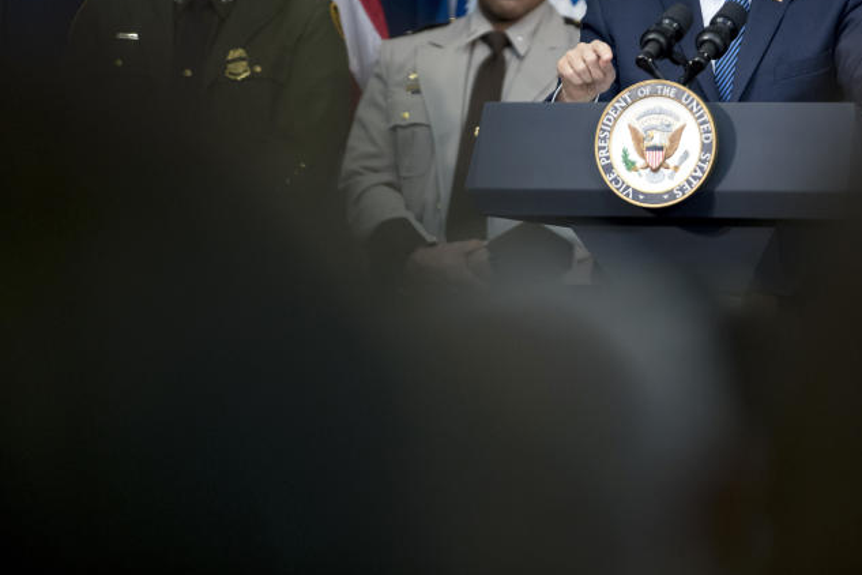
Input: Hey, how wide's the microphone at pixel (715, 38)? In centimetres, please. Return JSON.
Output: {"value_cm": 4}
Input: Hey, how wide's the vice presidential seal at pixel (655, 143)? In centimetres, please. Return JSON.
Output: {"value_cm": 18}
Input: Estimate depth: the podium. In centimetres, please. Return JSON.
Output: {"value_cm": 316}
Input: What is the depth value of the vice presidential seal at pixel (655, 143)? In centimetres, please. Return JSON.
Output: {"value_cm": 311}
